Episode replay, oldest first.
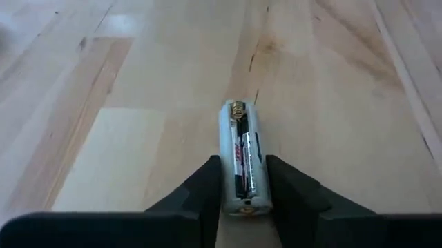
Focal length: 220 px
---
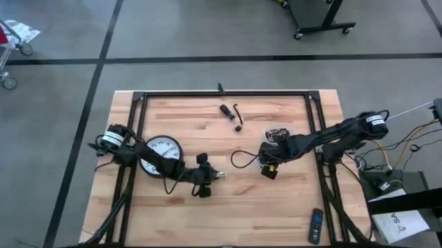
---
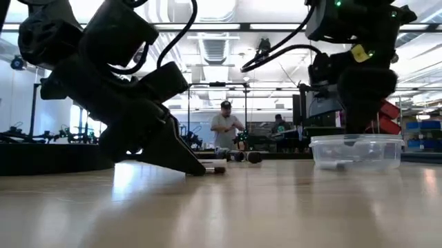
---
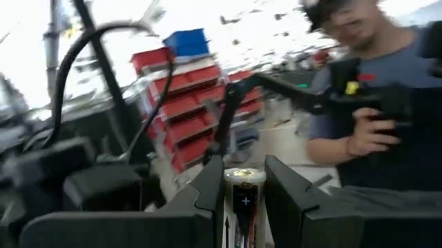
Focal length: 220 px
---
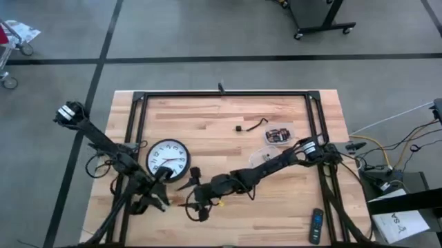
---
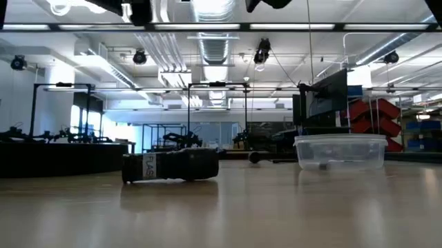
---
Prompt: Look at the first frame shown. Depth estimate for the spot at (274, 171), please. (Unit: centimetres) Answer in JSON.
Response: {"result_cm": 9.0}

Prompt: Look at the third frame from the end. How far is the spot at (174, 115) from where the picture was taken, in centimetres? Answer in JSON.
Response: {"result_cm": 298.2}

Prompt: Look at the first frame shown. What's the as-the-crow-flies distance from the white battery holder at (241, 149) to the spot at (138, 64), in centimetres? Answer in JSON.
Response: {"result_cm": 10.6}

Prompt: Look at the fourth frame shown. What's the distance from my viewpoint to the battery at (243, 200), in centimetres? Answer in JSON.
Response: {"result_cm": 9.3}

